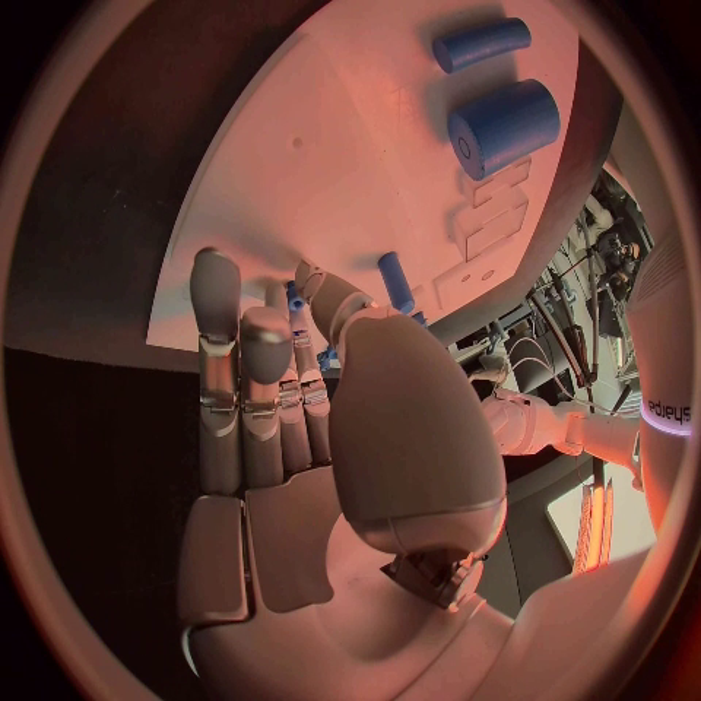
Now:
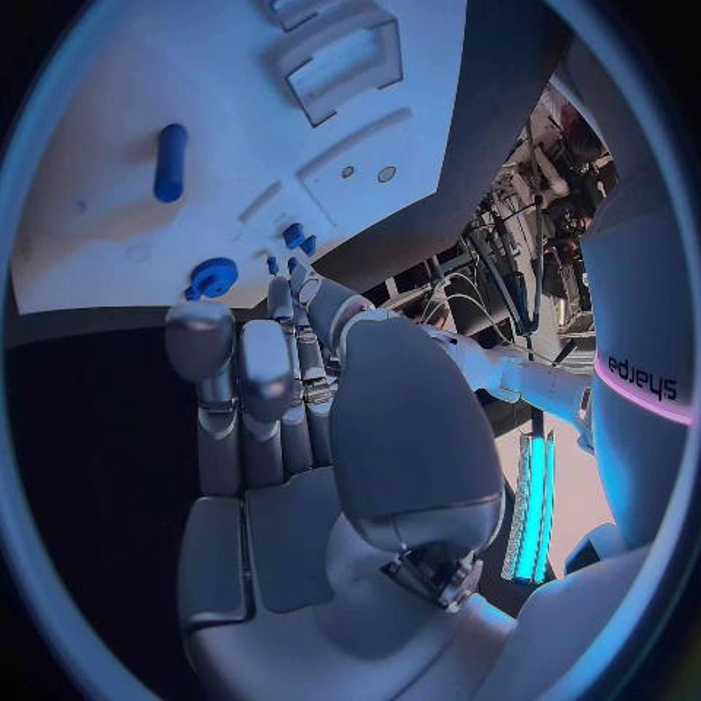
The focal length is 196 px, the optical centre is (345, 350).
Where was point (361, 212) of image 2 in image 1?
[461, 299]
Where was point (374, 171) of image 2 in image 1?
[481, 275]
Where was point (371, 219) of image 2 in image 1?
[465, 302]
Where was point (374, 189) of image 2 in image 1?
[477, 284]
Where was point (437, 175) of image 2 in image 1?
[517, 264]
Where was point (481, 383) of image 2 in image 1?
[548, 439]
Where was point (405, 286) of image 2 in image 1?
[466, 344]
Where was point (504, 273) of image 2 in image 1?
[563, 326]
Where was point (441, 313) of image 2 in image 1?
[501, 367]
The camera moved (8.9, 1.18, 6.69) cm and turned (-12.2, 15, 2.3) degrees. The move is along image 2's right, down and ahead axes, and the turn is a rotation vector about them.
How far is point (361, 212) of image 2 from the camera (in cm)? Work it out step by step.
Same point in image 1: (461, 299)
Lens distortion: too large to triangulate
Depth by eye ≈ 24.1 cm
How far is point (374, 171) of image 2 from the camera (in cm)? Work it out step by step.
Same point in image 1: (481, 275)
Lens distortion: too large to triangulate
Depth by eye ≈ 17.3 cm
